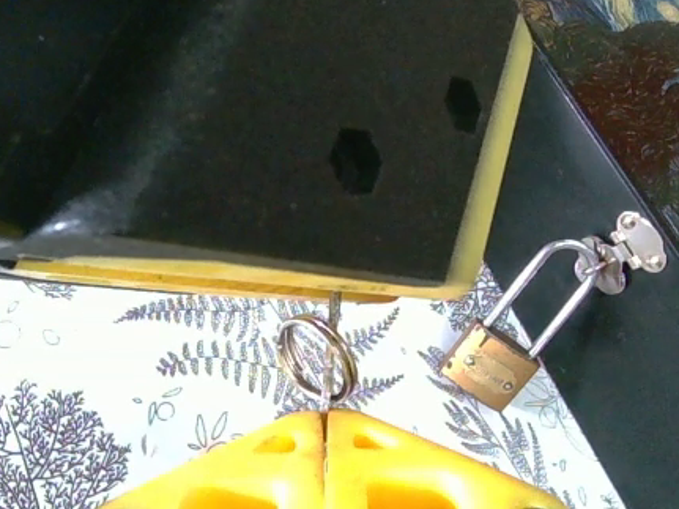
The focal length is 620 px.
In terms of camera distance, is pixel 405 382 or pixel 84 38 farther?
pixel 405 382

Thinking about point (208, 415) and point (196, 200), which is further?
point (208, 415)

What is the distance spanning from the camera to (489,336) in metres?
0.240

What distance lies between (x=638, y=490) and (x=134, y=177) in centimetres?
27.0

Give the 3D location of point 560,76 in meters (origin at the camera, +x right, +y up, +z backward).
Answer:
(0.082, 0.066, -0.227)

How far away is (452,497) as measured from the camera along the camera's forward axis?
72 millimetres

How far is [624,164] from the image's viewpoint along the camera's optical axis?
219 mm

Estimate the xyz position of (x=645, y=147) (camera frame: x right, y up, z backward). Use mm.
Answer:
(113, 40, -228)

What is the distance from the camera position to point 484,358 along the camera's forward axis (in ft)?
0.794

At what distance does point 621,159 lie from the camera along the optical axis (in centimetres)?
21.9

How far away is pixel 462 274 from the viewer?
0.063 m

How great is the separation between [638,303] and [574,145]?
0.202 feet

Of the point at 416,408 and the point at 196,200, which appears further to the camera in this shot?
the point at 416,408

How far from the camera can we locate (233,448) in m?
0.080

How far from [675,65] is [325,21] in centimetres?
26.2

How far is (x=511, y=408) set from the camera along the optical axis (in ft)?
0.857

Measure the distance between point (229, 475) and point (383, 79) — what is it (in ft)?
0.158

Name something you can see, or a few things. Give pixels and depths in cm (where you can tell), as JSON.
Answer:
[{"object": "key", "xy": [331, 333]}, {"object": "small brass padlock", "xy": [489, 364], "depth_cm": 24.2}]
